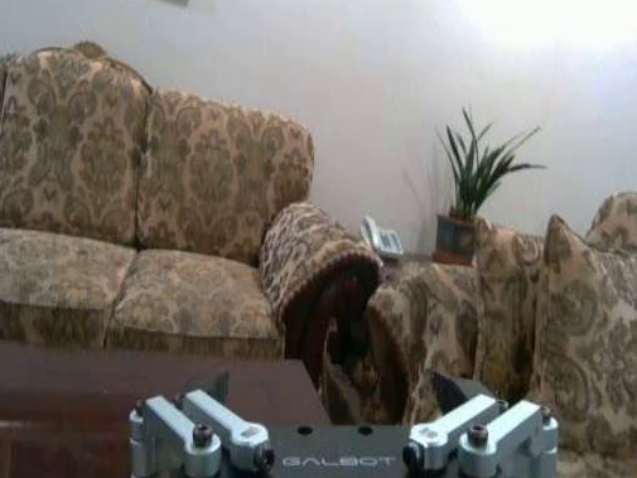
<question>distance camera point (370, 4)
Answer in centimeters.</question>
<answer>224.8 centimeters</answer>
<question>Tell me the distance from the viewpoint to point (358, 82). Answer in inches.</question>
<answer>90.7 inches</answer>
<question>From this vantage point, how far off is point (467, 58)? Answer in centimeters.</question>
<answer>246.3 centimeters</answer>
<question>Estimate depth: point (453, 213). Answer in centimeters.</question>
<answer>235.0 centimeters</answer>
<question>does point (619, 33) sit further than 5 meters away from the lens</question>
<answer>no</answer>
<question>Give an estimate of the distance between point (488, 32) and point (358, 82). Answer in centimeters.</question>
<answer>85.0 centimeters</answer>
